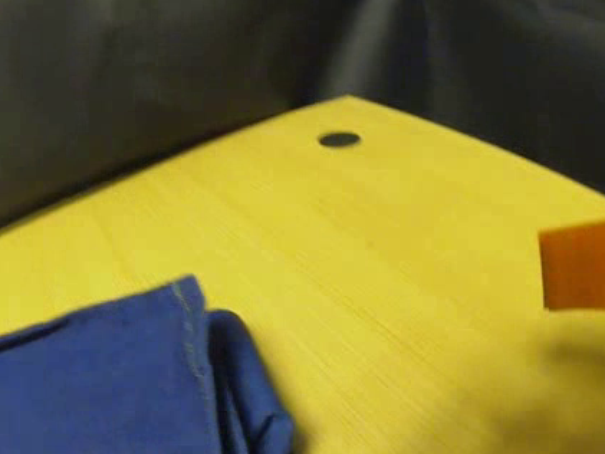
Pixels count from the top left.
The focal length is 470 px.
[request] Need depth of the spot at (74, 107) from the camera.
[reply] 43.0 centimetres, roughly.
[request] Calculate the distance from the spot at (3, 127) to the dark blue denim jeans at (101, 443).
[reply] Around 37.8 centimetres.
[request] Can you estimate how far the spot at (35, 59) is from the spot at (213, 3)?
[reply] My estimate is 20.3 centimetres.
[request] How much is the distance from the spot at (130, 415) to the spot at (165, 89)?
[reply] Looks like 39.3 centimetres.
